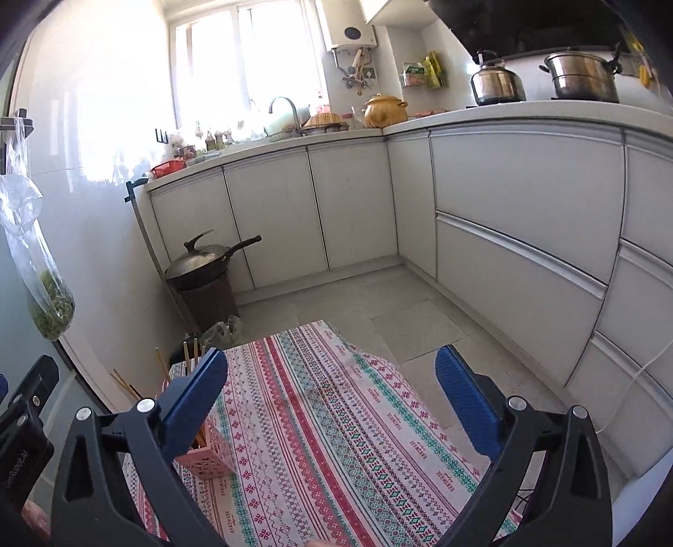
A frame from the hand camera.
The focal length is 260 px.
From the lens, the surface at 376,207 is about 130.3 centimetres away.
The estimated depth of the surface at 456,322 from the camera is 95.8 centimetres.
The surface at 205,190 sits 106.6 centimetres from the camera.
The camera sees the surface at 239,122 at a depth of 145.7 centimetres.
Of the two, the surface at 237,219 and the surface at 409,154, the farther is the surface at 237,219.
